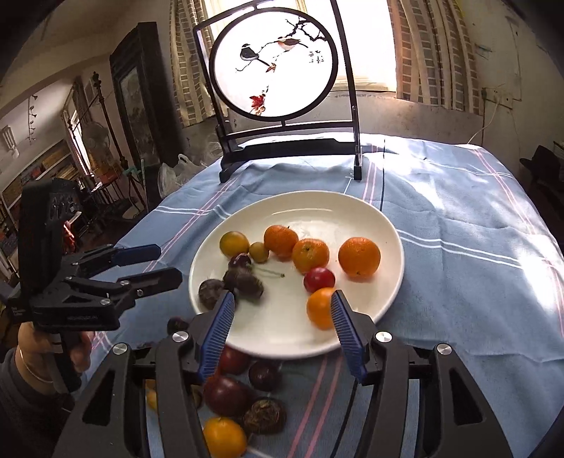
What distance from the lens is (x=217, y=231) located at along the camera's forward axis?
1.021 feet

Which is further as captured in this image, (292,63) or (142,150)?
(142,150)

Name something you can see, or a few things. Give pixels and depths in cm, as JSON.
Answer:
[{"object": "white plate", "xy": [353, 211], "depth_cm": 29.5}, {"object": "orange", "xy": [319, 308], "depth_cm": 18.4}, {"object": "black stand", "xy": [275, 63], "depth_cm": 36.5}]

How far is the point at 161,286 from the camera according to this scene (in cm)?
14.4

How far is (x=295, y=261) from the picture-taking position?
244mm

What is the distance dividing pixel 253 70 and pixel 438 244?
0.505 metres

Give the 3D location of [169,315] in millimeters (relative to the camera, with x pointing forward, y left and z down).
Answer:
(244, 149, 98)

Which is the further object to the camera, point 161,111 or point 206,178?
point 161,111

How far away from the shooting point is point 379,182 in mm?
391

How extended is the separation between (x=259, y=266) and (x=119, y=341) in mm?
238

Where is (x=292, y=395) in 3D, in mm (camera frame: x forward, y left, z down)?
(154, -7, 135)

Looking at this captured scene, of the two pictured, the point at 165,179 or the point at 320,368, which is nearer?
the point at 320,368

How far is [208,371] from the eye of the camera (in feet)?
0.226

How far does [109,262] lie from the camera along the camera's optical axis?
170 mm

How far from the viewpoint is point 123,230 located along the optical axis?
2046 millimetres

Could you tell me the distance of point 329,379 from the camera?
0.525 feet

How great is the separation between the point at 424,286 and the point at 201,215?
0.405 meters

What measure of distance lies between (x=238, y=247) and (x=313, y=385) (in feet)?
0.608
